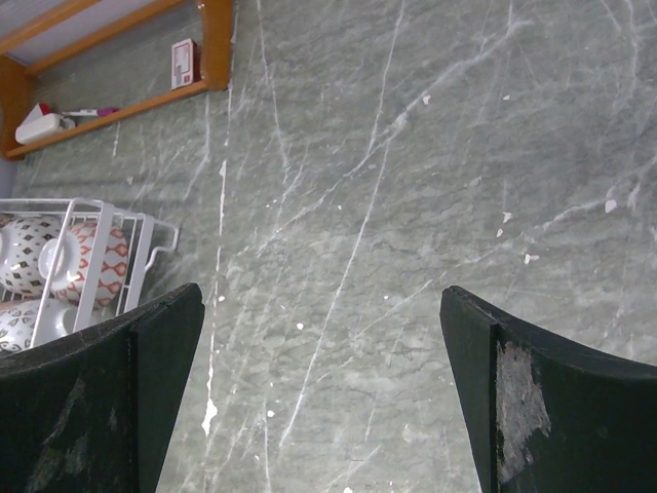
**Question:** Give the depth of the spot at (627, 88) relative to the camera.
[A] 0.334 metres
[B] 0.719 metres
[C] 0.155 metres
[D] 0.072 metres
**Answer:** [A]

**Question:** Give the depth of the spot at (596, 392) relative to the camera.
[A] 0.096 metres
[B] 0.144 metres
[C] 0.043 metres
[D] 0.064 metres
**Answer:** [D]

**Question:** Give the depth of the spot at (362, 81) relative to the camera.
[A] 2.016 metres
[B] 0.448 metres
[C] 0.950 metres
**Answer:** [B]

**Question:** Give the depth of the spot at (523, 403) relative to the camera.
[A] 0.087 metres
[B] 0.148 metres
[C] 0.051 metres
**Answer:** [A]

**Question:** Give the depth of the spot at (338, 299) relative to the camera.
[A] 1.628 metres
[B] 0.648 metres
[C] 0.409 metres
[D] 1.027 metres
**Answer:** [C]

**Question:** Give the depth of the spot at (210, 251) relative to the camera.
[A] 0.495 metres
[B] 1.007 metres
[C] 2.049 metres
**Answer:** [A]

